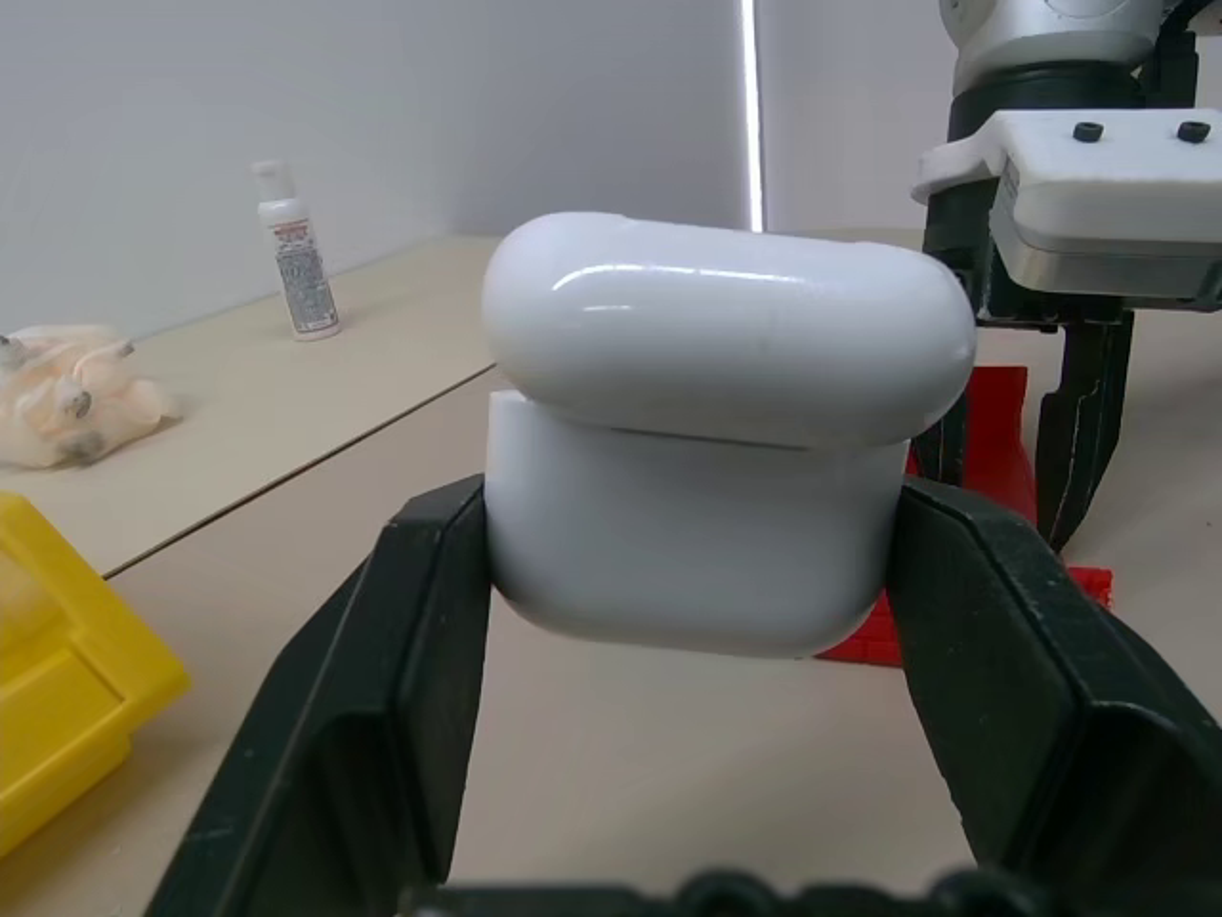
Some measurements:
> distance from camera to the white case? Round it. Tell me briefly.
In camera coordinates, the white case has a depth of 0.08 meters.
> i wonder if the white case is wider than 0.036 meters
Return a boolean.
True
